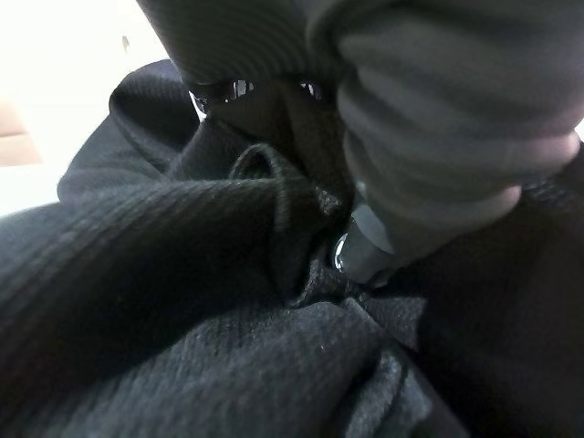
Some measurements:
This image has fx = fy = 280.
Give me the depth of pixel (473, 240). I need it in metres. 0.083 metres.
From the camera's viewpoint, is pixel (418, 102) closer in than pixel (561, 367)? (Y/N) Y.
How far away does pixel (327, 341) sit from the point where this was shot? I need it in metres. 0.061 metres.
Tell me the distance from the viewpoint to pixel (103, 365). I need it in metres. 0.055 metres.
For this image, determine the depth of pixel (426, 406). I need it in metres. 0.059 metres.
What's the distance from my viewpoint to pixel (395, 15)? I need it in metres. 0.044 metres.
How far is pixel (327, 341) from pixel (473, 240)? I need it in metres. 0.054 metres.
